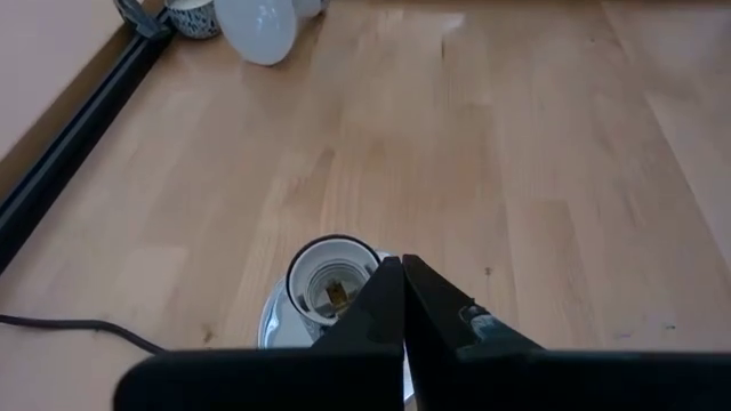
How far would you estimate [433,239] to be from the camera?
0.809 ft

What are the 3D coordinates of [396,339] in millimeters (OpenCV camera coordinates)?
(5, 22, 61)

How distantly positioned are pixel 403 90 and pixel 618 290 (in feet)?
0.739

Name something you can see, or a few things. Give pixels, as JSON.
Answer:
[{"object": "socket", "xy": [331, 280]}]

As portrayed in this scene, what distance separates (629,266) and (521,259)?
0.215ft

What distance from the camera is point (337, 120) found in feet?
1.037

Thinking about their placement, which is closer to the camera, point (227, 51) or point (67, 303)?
point (67, 303)

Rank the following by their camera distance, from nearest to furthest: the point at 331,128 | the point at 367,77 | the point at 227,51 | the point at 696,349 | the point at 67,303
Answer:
1. the point at 696,349
2. the point at 67,303
3. the point at 331,128
4. the point at 367,77
5. the point at 227,51

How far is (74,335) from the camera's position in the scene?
223 millimetres

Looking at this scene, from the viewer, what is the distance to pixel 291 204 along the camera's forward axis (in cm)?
26.9

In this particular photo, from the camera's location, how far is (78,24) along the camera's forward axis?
42.6cm

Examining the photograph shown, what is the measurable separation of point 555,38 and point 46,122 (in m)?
0.492

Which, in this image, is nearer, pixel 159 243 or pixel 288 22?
pixel 159 243

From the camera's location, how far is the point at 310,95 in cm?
33.7

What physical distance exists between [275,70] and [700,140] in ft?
1.196

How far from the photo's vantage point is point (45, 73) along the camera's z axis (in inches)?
14.66

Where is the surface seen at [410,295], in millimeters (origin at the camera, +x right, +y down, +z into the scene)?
(9, 19, 82)

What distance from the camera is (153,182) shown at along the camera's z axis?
28.8cm
